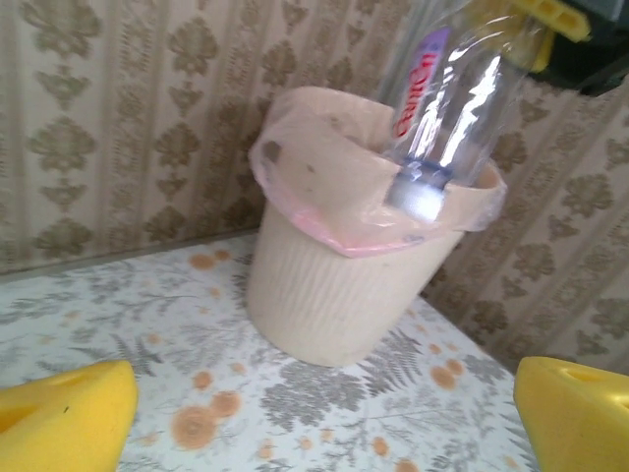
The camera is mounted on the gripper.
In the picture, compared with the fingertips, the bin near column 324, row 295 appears higher.
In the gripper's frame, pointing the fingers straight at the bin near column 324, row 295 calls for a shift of 5 millimetres to the right and 181 millimetres down.
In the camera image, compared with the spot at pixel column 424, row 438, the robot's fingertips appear higher.
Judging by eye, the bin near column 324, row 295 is 439 millimetres from the camera.
